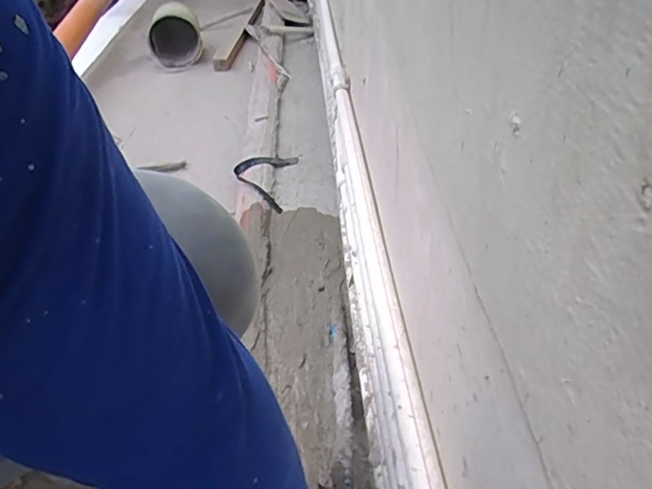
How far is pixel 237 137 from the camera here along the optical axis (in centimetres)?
136.7

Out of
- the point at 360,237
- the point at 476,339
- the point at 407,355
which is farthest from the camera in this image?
the point at 360,237

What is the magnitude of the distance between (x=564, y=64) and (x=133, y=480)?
25.7 cm

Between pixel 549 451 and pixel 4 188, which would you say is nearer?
pixel 4 188

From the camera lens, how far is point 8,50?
16.7 cm

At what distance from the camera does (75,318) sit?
0.661 ft

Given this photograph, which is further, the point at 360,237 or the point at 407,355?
the point at 360,237

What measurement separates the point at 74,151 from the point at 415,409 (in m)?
0.325

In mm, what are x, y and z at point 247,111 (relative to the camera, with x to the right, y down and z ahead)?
(-200, -342, 1413)

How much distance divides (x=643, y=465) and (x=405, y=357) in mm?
332

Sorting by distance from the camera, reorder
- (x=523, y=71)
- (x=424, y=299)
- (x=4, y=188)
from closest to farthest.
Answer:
(x=4, y=188) → (x=523, y=71) → (x=424, y=299)

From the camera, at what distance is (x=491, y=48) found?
0.733 feet

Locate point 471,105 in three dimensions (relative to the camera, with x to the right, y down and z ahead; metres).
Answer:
(0.072, -0.068, 0.267)

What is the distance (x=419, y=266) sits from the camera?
17.42 inches

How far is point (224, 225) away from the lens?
0.372 meters

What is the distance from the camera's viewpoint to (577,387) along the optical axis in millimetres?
181

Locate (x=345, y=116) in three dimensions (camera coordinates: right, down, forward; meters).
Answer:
(0.031, -0.195, 0.837)

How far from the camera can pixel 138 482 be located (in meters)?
0.265

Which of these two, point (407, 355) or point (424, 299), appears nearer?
point (424, 299)

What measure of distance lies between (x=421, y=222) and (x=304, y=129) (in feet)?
3.075

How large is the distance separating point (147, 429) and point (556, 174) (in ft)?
0.644

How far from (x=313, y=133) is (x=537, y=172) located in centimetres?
110.7

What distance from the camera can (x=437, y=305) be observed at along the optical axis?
393mm
